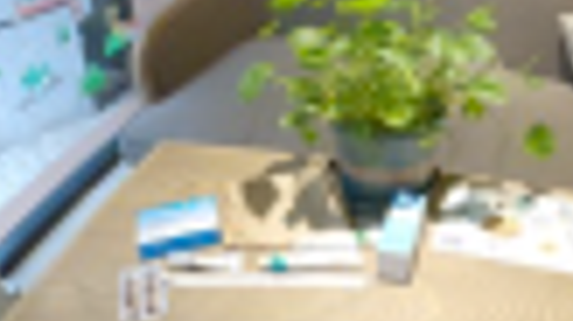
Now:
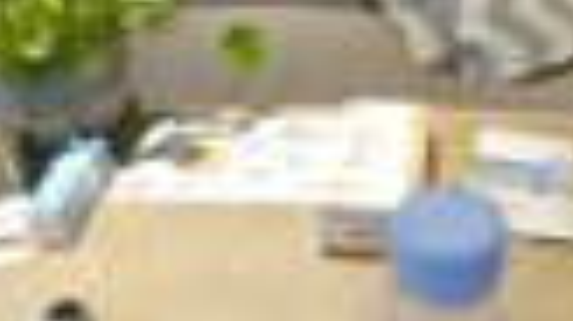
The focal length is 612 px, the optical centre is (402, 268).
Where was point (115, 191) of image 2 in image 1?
[433, 241]
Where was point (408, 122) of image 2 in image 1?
out of view
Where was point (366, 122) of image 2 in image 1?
out of view
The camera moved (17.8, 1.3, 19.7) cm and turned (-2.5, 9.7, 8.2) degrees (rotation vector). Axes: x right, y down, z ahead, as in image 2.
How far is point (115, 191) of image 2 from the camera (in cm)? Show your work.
Match in image 1: (433, 241)
Lens distortion: too large to triangulate
Estimated depth ≈ 53.5 cm
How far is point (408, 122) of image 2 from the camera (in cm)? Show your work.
Match in image 1: out of view, so can't triangulate
Estimated depth ≈ 52.6 cm
